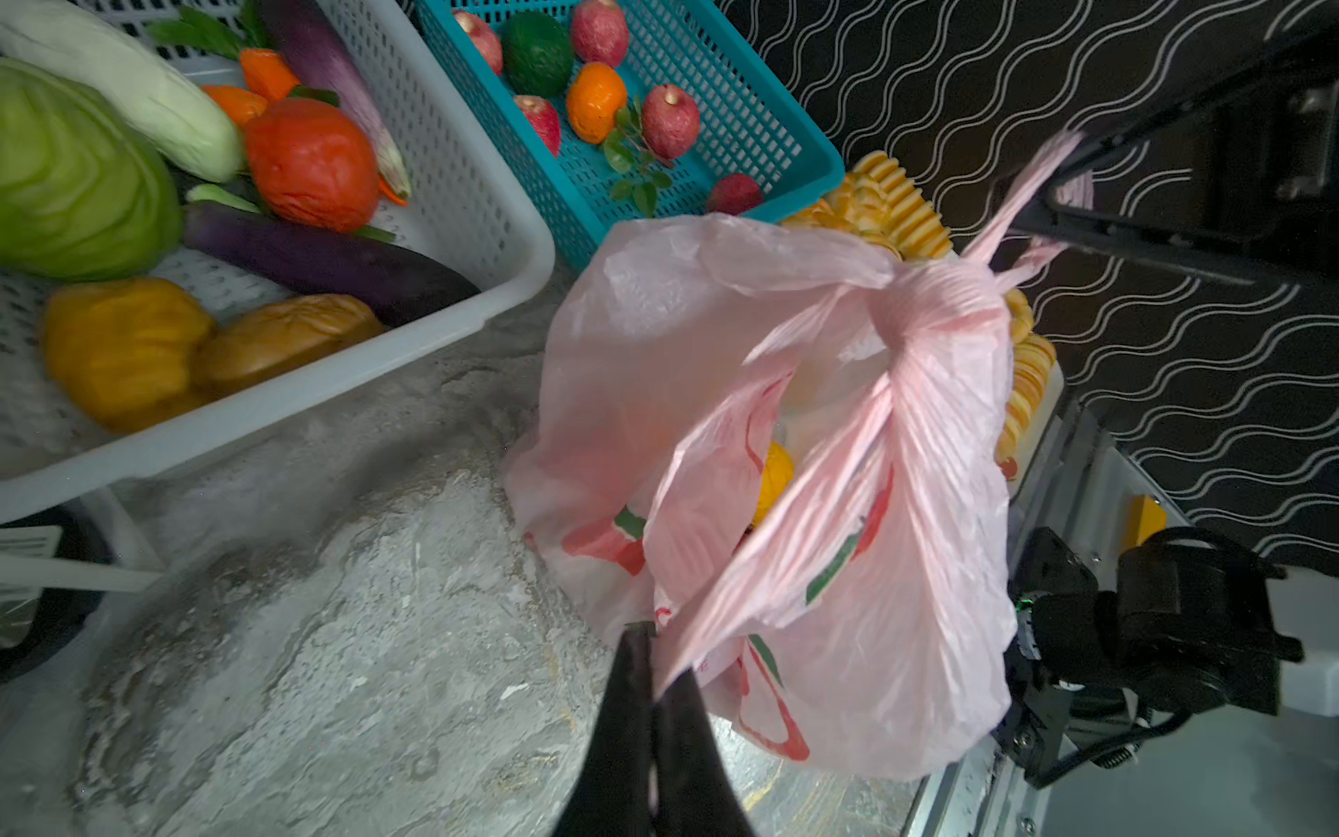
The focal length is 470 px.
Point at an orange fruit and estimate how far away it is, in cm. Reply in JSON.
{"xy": [597, 94], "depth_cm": 41.8}
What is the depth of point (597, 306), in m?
0.19
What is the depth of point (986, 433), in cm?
11.6
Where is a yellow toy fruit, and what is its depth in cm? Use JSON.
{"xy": [123, 333], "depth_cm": 22.5}
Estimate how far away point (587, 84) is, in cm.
41.6
